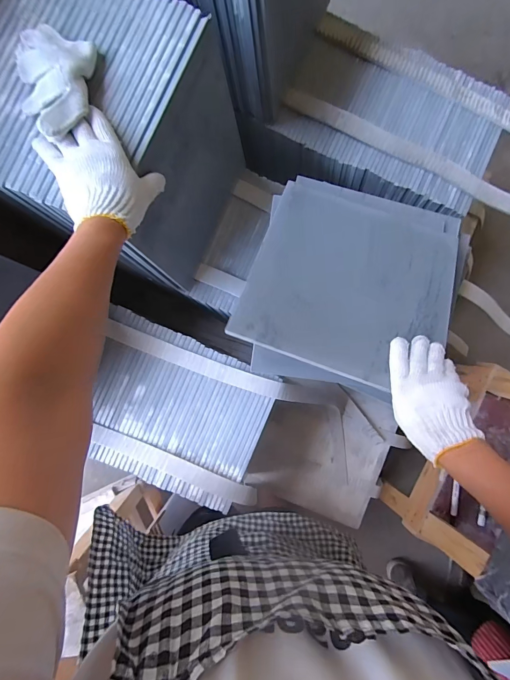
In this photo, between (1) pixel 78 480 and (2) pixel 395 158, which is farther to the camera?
(2) pixel 395 158

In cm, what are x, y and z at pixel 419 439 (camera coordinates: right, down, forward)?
(20.1, 12.2, 41.1)

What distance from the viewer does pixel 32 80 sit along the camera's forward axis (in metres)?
0.407

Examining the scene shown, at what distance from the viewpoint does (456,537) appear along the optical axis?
2.743 ft

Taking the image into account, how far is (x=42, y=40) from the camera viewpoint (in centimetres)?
39.7

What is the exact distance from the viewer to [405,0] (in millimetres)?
1316

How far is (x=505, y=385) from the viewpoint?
90.9 cm

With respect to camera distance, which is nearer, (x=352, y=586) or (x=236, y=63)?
(x=352, y=586)

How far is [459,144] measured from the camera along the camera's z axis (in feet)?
2.533

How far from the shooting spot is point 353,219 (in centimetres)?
56.7

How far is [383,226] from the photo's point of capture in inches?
22.48

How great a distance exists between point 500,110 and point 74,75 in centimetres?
89.6

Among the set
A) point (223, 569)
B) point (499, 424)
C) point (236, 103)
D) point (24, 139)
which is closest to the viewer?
point (223, 569)

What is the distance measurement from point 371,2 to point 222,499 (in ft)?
5.994

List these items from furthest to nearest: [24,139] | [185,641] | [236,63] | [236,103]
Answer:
1. [236,103]
2. [236,63]
3. [24,139]
4. [185,641]

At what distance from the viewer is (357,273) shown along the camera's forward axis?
52.6 centimetres

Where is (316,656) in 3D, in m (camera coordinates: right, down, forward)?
(0.034, 0.173, 0.184)

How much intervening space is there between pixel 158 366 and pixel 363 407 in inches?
24.40

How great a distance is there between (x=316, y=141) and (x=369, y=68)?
0.218m

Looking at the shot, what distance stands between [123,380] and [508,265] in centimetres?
140.1

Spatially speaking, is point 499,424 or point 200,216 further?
point 499,424

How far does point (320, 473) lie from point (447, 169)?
867mm

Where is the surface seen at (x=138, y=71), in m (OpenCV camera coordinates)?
(-0.148, -0.340, 0.426)
